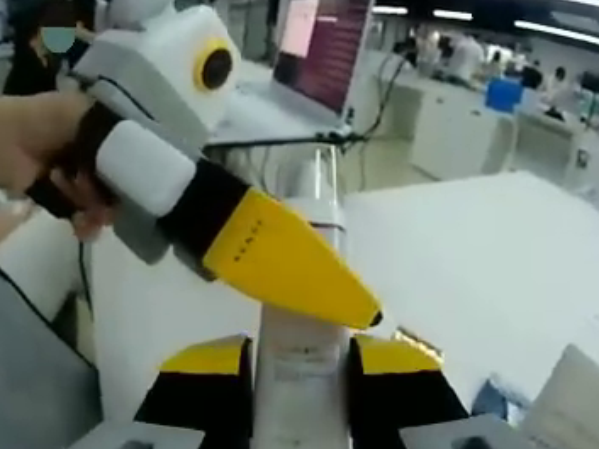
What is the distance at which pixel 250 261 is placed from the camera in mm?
98

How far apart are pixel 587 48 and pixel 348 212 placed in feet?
17.191

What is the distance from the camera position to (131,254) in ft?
1.420

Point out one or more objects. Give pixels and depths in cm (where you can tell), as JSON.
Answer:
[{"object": "white tube", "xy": [586, 415]}, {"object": "open laptop", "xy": [318, 51], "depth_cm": 62.7}]

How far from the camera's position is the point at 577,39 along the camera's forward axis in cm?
339.1

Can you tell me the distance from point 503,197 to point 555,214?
0.146 m

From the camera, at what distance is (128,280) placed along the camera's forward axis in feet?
1.282

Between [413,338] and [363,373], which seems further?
[413,338]

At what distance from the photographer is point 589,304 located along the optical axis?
412 millimetres

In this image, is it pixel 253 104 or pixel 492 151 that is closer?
pixel 253 104

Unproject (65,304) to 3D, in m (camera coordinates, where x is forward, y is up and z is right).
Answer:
(0.715, -0.207, -0.554)

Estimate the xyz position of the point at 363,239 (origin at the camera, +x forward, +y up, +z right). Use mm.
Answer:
(542, -24, 98)

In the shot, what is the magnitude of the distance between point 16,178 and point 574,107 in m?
5.517

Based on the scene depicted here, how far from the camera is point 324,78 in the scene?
0.614 m

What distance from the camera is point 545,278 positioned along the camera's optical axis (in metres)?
0.474

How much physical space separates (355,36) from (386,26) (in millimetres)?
4759

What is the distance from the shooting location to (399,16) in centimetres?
442.7

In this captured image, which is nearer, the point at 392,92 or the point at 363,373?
the point at 363,373
